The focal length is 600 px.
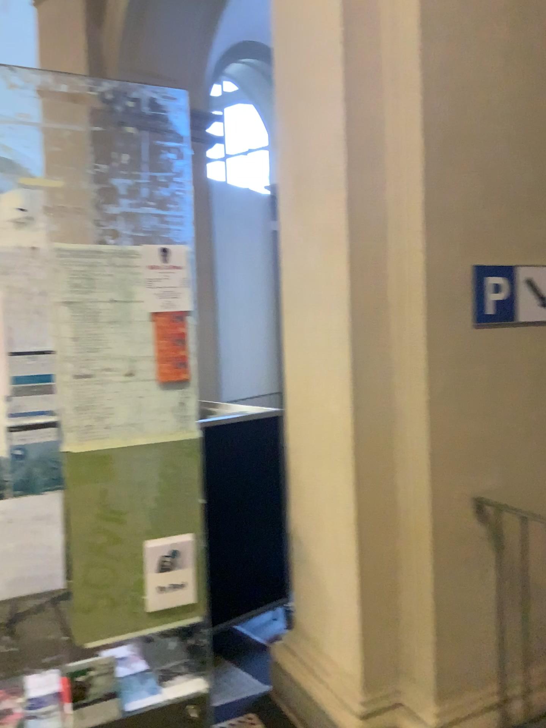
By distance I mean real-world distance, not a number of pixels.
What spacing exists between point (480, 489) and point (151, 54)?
3.51 m

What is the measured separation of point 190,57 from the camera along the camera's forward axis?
14.0 ft

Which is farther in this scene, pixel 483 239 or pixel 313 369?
pixel 313 369

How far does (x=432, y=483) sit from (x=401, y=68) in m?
1.45

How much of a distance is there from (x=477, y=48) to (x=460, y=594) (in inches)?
76.0

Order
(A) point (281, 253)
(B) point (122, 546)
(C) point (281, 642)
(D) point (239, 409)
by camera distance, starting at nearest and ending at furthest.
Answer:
(B) point (122, 546) → (A) point (281, 253) → (C) point (281, 642) → (D) point (239, 409)

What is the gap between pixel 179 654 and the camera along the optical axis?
2.22 m

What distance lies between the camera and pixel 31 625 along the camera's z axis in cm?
332

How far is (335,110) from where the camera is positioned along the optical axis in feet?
7.25

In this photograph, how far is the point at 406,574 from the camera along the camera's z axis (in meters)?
2.24

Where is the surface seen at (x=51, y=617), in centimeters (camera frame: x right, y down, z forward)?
(-128, 151, 350)

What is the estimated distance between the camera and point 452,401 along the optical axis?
2121 mm

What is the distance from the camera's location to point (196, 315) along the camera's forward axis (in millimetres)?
4133

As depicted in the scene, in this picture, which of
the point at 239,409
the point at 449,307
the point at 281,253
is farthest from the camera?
the point at 239,409

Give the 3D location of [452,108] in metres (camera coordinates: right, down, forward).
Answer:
(0.62, -0.86, 2.09)

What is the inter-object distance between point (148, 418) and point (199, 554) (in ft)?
1.60

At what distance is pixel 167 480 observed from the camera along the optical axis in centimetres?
197

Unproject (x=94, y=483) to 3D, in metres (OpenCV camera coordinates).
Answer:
(-0.55, 0.39, 1.88)

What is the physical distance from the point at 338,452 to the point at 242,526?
979 mm

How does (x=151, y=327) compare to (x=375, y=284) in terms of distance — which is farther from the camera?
(x=375, y=284)

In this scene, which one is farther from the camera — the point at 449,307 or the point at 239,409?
the point at 239,409

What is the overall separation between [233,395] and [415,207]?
2.20 m

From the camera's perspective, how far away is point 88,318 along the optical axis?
185 centimetres
